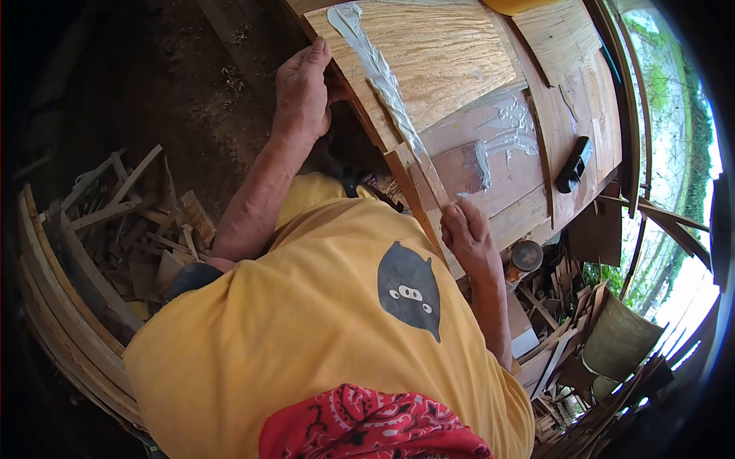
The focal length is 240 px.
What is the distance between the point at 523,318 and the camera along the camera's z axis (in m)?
1.686

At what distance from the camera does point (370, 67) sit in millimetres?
233

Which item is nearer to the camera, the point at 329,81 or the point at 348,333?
the point at 348,333

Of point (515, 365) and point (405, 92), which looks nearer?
point (405, 92)

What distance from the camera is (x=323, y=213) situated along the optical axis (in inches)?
13.13

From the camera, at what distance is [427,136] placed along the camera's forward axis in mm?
436

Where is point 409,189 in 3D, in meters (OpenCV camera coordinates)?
(0.088, -0.089, 0.500)

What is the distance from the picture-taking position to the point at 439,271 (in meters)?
0.277

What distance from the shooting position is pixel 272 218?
312 mm

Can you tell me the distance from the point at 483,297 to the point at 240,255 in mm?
350

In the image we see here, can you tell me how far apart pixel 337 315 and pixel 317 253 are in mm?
77

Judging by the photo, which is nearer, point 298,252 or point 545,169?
point 298,252

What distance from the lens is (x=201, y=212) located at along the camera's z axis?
1082 millimetres

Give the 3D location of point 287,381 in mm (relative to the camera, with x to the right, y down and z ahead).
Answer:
(-54, 99, 125)

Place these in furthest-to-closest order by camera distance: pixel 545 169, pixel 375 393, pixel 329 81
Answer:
pixel 545 169, pixel 329 81, pixel 375 393

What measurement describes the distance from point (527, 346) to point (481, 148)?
2.092 m

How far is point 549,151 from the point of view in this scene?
47.3cm

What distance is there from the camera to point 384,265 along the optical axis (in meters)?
0.255

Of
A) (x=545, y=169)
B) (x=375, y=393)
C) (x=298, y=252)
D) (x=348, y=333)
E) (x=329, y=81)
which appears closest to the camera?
(x=375, y=393)

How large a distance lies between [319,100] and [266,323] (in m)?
0.216

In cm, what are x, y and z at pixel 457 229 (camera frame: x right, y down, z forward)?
(11.9, -0.2, 30.1)

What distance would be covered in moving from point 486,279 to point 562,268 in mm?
2210

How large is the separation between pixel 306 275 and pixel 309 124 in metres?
0.156
